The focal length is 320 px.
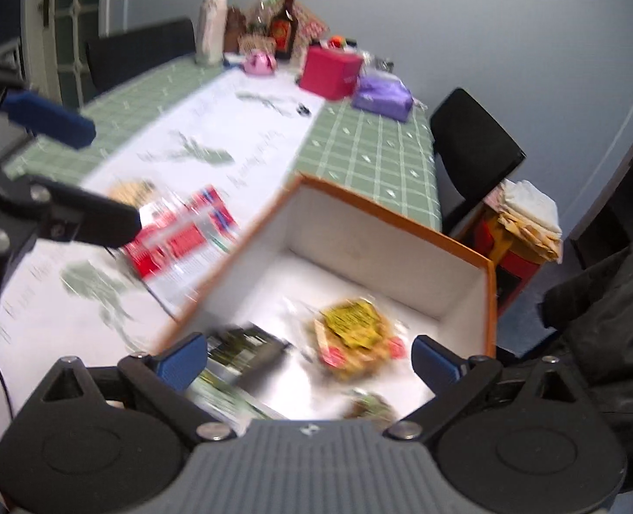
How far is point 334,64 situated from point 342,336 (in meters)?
0.684

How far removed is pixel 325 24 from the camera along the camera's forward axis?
88.5 centimetres

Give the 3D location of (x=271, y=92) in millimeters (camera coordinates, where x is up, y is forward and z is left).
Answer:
(409, 734, 110)

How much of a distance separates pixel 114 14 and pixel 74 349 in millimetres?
1467

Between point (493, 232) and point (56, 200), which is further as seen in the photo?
point (493, 232)

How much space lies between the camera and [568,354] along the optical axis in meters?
0.439

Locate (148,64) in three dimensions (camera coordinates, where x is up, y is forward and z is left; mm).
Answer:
(585, 763, 503)

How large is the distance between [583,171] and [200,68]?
1437 mm

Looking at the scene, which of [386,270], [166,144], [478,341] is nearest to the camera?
[478,341]

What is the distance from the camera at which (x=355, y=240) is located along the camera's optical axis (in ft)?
1.117

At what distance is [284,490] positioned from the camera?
0.041m

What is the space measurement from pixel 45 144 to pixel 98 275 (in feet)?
1.290

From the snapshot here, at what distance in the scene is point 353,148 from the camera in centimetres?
61.6

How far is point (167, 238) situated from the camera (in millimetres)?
336

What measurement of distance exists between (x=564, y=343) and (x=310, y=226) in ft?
1.717

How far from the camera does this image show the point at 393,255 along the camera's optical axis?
1.096 ft

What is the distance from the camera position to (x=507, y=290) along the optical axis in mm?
1020

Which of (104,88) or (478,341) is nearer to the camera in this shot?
(478,341)

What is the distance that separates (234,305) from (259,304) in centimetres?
5.0

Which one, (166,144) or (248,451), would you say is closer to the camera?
(248,451)

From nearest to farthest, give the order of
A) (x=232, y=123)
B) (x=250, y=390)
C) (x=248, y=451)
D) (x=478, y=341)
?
(x=248, y=451) → (x=478, y=341) → (x=250, y=390) → (x=232, y=123)

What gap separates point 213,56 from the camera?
0.797 m

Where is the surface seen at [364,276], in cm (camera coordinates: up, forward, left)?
(-2.2, 37.2, -5.6)
